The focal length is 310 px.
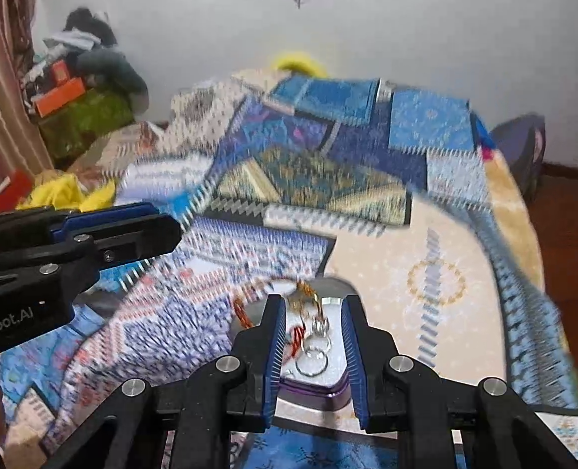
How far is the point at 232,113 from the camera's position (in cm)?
61.2

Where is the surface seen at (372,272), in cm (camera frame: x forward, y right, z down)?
(27.7, 7.7, 3.5)

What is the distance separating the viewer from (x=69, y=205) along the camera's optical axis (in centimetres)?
62.8

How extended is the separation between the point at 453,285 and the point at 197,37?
1608 millimetres

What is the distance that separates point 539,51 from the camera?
0.884 m

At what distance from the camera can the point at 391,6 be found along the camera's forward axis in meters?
1.007

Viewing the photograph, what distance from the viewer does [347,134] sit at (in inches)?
25.70

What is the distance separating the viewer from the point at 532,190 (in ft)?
3.531

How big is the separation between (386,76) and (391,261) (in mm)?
1275

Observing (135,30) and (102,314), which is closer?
(102,314)

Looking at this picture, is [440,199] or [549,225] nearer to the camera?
[440,199]

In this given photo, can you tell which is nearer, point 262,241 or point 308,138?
point 262,241

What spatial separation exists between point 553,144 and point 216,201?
5.797ft

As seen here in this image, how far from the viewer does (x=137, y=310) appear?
0.267 metres

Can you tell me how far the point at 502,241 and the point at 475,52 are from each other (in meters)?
1.159

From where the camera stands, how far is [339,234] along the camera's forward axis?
324 millimetres

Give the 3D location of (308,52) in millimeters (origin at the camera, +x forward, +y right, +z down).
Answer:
(1257, 78, -844)

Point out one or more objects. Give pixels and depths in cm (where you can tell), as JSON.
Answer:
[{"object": "silver ring", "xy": [314, 363]}, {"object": "tin", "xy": [314, 392], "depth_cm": 17.3}]
